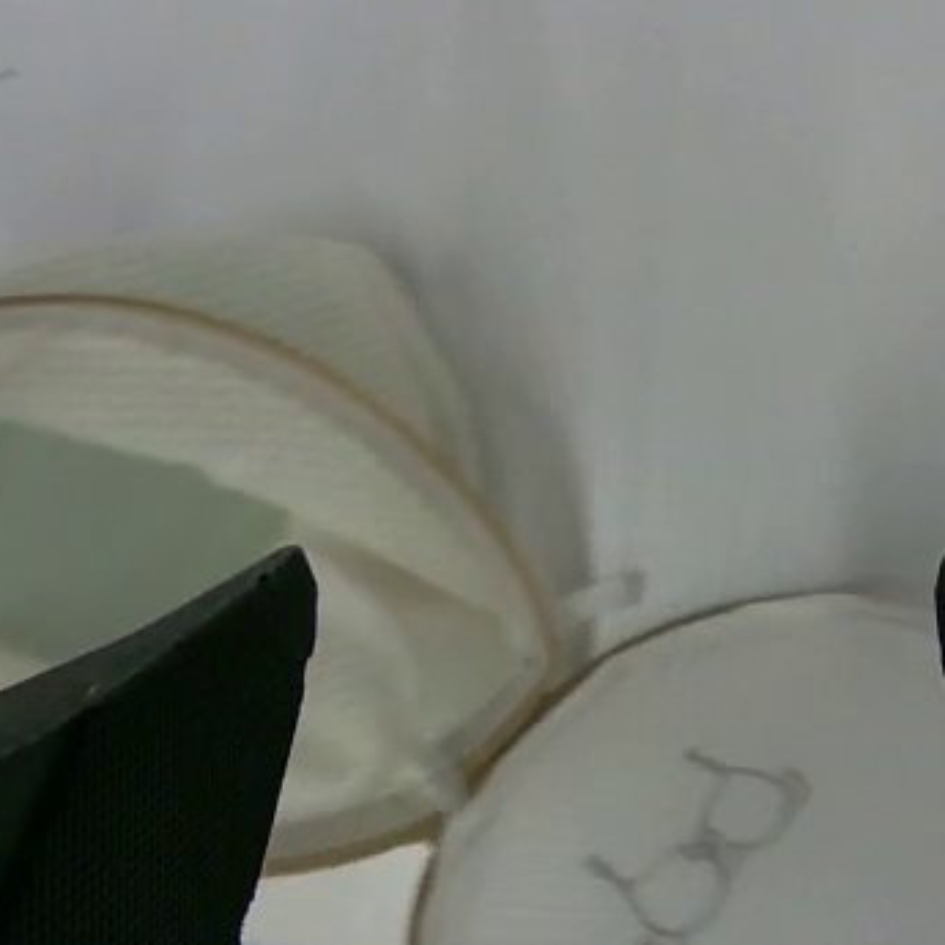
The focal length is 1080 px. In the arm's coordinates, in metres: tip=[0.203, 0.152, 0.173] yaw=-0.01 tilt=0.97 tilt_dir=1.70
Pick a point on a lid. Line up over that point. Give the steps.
Lid: pixel (721, 855)
Spot straight below the gripper: (738, 540)
Error right in the picture ≈ -0.006 m
Error up in the picture ≈ -0.089 m
Picture right, in the arm's axes = (cos(yaw), sin(yaw)) = (cos(-0.01), sin(-0.01)) = (1.000, -0.010)
Picture up, in the arm's axes = (-sin(yaw), cos(yaw)) = (0.010, 1.000)
Move = error right × picture right + error up × picture up = -0.006 × (1.000, -0.010) + (-0.089) × (0.010, 1.000) = (-0.007, -0.089) m
New position = tip + move = (0.203, 0.152) + (-0.007, -0.089) = (0.196, 0.063) m
Distance to move = √((-0.007)² + (-0.089)²) = 0.089 m
Lined up before the move (within 0.02 m)? 0.089 ≥ 0.02, so no
